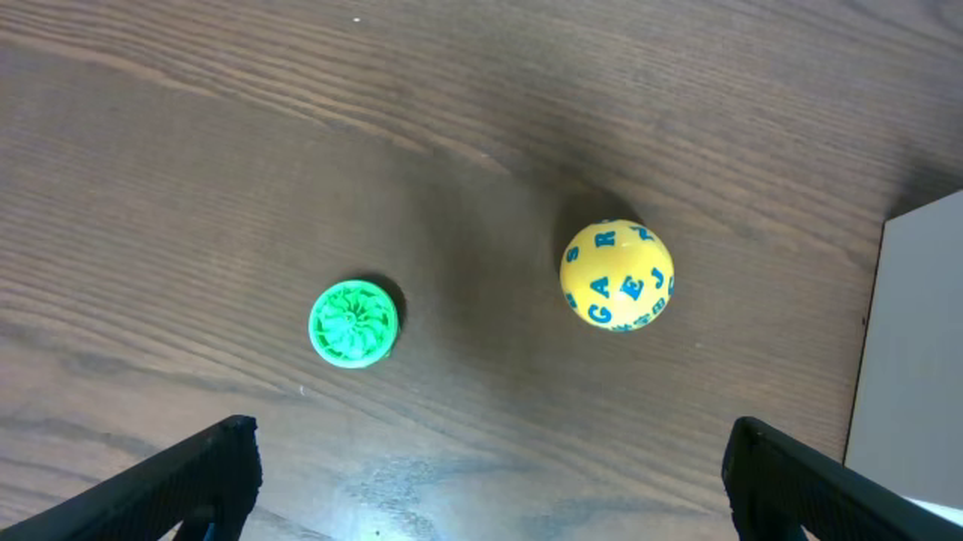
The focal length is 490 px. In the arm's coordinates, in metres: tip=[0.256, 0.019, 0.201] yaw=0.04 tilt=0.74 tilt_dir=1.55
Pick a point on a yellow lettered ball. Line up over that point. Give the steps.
Yellow lettered ball: pixel (617, 272)
Where the gripper would land: (463, 423)
Offset right in the picture ≈ 0.080 m
Offset up in the picture ≈ 0.079 m
Picture right, in the arm's axes = (cos(yaw), sin(yaw)) = (cos(0.04), sin(0.04)) = (0.999, 0.040)
Picture up, in the arm's axes = (-sin(yaw), cos(yaw)) = (-0.040, 0.999)
Move = offset right * picture right + offset up * picture up = 0.080 * (0.999, 0.040) + 0.079 * (-0.040, 0.999) = (0.077, 0.082) m
New position = tip + move = (0.256, 0.019) + (0.077, 0.082) = (0.333, 0.101) m
Length of the move = sqrt(0.077^2 + 0.082^2) = 0.112 m
Lined up before moving (within 0.02 m)? 0.112 >= 0.02, so no
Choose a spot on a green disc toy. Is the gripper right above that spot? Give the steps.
Green disc toy: pixel (352, 320)
Where the gripper would land: (463, 423)
Offset right in the picture ≈ -0.066 m
Offset up in the picture ≈ 0.058 m
Picture right, in the arm's axes = (cos(yaw), sin(yaw)) = (cos(0.04), sin(0.04)) = (0.999, 0.040)
Picture up, in the arm's axes = (-sin(yaw), cos(yaw)) = (-0.040, 0.999)
Move = offset right * picture right + offset up * picture up = -0.066 * (0.999, 0.040) + 0.058 * (-0.040, 0.999) = (-0.068, 0.055) m
New position = tip + move = (0.256, 0.019) + (-0.068, 0.055) = (0.188, 0.074) m
Length of the move = sqrt((-0.068)^2 + 0.055^2) = 0.087 m
Lined up (within 0.02 m)? 0.087 >= 0.02, so no
